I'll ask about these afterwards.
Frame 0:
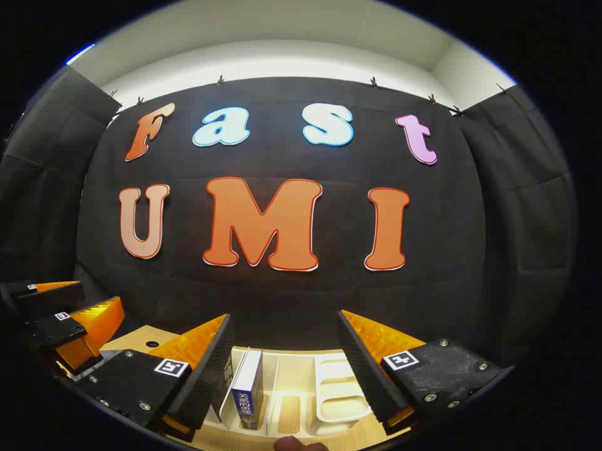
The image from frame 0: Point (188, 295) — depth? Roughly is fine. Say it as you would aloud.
Five hundred sixty-six millimetres.
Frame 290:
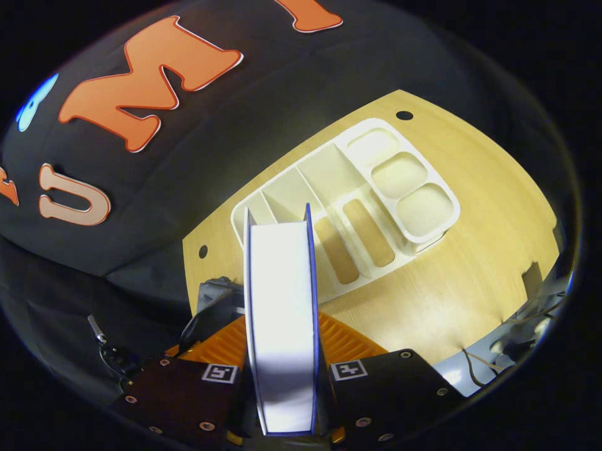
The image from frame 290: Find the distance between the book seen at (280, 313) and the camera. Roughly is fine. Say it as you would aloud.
One hundred one millimetres.
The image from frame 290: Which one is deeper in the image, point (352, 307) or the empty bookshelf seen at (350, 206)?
The empty bookshelf seen at (350, 206).
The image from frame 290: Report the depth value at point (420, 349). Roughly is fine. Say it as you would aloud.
Two hundred sixty millimetres.
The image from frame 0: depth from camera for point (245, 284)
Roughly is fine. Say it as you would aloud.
Five hundred seventy millimetres.
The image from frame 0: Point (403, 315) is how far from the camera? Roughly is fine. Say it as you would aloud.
Five hundred ninety-nine millimetres.
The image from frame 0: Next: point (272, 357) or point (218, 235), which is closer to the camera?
Point (272, 357).
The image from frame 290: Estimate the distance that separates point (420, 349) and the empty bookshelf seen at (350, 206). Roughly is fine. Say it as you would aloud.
Three hundred seventy-two millimetres.
